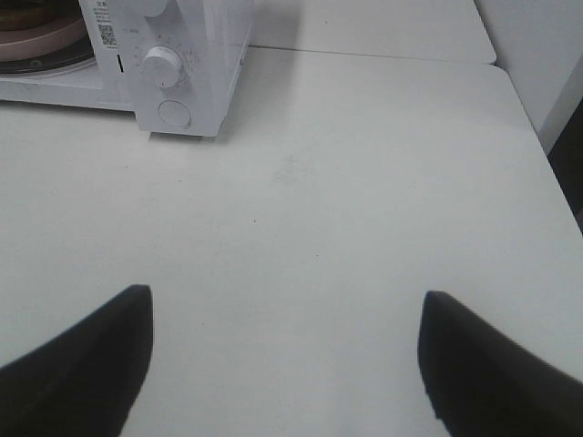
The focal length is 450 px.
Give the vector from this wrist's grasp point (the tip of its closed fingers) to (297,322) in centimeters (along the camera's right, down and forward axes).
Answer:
(0.4, 7.4, 27.5)

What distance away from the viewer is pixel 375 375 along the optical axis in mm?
367

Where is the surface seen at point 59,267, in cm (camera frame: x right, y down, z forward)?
(-21.6, 6.1, 42.6)

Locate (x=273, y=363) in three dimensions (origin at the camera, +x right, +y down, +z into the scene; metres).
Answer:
(-0.015, 0.132, 0.370)

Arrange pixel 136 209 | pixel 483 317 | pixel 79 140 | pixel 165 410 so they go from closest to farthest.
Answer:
1. pixel 165 410
2. pixel 483 317
3. pixel 136 209
4. pixel 79 140

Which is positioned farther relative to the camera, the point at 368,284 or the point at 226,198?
the point at 226,198

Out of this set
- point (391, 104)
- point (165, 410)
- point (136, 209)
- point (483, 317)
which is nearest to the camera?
point (165, 410)

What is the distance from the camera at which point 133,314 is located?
10.1cm

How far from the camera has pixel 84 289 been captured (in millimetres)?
411

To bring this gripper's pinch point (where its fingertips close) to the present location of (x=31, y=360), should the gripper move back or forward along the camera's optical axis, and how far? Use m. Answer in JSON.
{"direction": "back", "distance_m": 0.041}

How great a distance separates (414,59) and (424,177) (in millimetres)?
257

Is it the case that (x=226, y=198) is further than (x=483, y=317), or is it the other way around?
(x=226, y=198)

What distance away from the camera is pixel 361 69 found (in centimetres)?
67.0

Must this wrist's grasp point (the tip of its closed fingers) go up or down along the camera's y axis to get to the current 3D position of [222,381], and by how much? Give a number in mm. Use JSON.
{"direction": "down", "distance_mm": 110}

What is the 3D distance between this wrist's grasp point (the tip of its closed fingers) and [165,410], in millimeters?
274

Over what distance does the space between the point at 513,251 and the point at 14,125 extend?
0.584 meters

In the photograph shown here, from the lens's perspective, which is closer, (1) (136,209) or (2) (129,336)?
(2) (129,336)

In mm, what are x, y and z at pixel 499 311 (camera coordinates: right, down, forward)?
(185, 99, 410)

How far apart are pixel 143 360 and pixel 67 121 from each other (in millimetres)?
533

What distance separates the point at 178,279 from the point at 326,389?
163mm

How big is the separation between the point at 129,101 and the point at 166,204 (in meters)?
0.128

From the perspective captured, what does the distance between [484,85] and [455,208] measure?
0.847 ft

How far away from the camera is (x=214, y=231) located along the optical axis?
460mm

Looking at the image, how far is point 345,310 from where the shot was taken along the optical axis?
0.405 metres

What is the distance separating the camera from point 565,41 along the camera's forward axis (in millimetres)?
536

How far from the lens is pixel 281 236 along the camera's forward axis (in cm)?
45.9

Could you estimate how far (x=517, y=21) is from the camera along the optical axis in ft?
2.168
